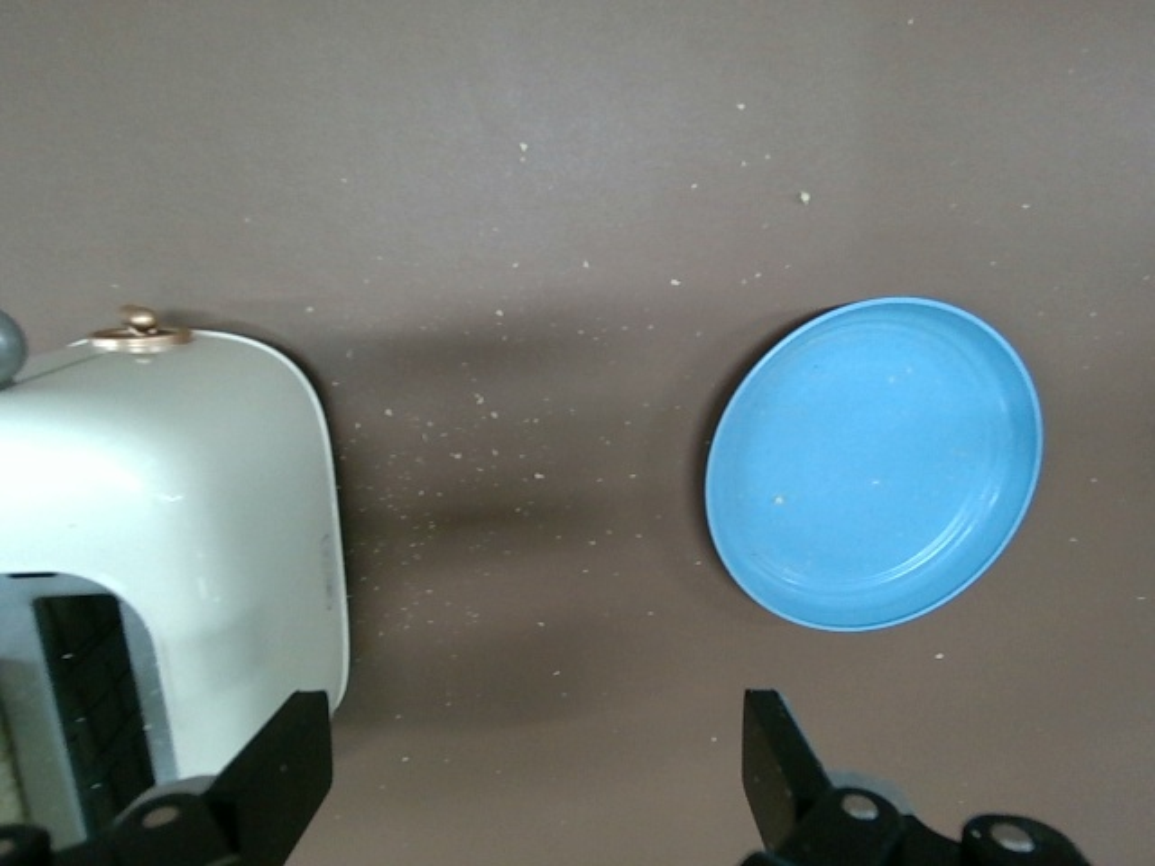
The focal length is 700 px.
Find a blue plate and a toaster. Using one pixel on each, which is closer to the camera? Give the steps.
Blue plate: pixel (876, 451), depth ≈ 40.5 cm
Toaster: pixel (174, 569), depth ≈ 21.5 cm
Depths: 21.5 < 40.5
Closer: toaster
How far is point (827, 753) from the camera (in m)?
0.472
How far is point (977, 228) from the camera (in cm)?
38.1
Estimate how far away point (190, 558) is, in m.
0.218
